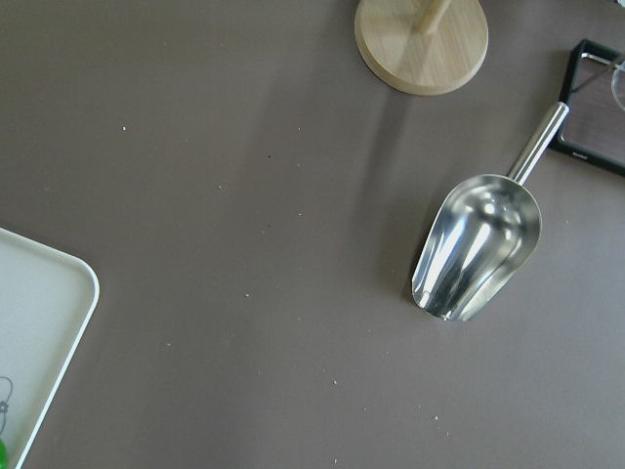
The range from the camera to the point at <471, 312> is forty-three centimetres.
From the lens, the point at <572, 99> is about fifty centimetres away.
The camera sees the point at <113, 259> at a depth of forty-three centimetres.
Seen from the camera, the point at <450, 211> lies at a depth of forty-four centimetres.
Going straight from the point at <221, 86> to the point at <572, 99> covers thirty-eight centimetres.
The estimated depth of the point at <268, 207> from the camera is forty-six centimetres.
